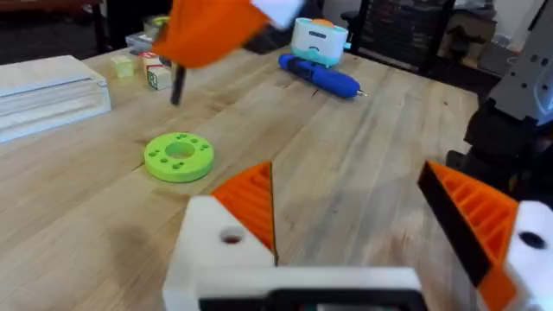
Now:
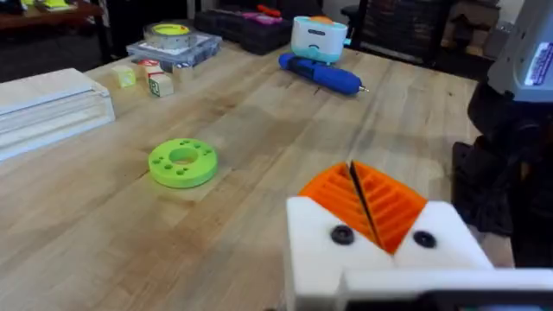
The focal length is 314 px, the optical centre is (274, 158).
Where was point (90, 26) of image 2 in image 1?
[86, 15]
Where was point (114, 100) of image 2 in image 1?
[111, 90]
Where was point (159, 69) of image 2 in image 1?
[158, 62]
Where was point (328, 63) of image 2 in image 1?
[327, 66]
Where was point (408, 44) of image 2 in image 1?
[405, 52]
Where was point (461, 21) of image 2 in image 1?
[457, 32]
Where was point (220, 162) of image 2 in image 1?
[217, 159]
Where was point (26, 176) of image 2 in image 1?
[18, 162]
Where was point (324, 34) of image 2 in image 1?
[325, 36]
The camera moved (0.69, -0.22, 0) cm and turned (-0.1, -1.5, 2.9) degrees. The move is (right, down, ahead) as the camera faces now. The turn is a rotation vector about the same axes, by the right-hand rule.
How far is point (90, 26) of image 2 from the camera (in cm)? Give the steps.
Match in image 1: (86, 15)
Lens distortion: small
Corrected for the turn = (86, 15) rotated by (0.1, 1.5, -2.9) degrees = (90, 26)
Disparity in x = 90 - 90 = 0 px, too small to triangulate
Estimated depth: about 309.5 cm
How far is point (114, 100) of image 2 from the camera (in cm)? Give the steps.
Match in image 1: (111, 90)
Lens distortion: small
Corrected for the turn = (111, 90) rotated by (0.1, 1.5, -2.9) degrees = (118, 98)
Disparity in x = 118 - 114 = 4 px, too small to triangulate
Estimated depth: about 55.4 cm
